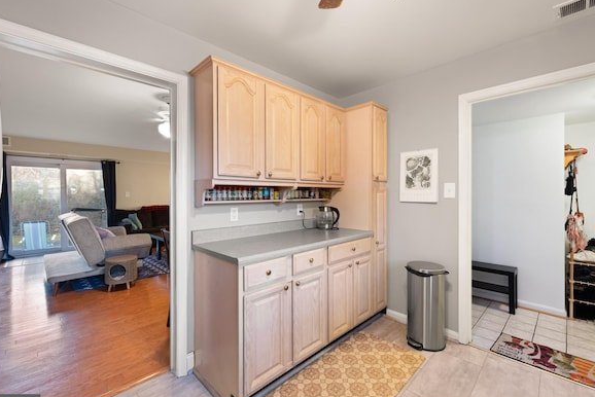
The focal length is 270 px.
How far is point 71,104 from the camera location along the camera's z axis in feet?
11.8

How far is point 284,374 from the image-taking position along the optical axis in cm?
195

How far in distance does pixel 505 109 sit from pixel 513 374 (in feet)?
8.49

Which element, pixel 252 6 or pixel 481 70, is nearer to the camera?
pixel 252 6

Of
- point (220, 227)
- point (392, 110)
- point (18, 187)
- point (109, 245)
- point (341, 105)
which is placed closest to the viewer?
point (220, 227)

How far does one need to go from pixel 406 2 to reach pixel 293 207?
1931 mm

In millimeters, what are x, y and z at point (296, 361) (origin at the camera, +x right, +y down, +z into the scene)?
(-3, 1201, 1959)

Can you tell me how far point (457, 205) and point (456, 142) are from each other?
0.58m

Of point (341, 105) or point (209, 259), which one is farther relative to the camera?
point (341, 105)

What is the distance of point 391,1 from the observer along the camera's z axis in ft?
5.53

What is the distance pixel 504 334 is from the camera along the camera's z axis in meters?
2.57

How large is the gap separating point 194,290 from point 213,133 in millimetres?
1194

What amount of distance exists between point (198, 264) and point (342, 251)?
119cm

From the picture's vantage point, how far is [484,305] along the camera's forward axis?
3249 mm

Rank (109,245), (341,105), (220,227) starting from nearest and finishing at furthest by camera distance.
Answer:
1. (220,227)
2. (341,105)
3. (109,245)

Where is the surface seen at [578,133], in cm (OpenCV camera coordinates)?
(364, -85, 343)

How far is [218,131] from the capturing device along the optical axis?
185 centimetres

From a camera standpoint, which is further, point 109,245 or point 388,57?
point 109,245

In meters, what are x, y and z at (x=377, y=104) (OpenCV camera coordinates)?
(0.84, -0.99, 2.78)

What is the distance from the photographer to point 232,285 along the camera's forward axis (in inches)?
65.0

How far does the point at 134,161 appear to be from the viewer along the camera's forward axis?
704 centimetres

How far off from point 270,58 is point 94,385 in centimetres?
291

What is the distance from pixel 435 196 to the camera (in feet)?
8.42
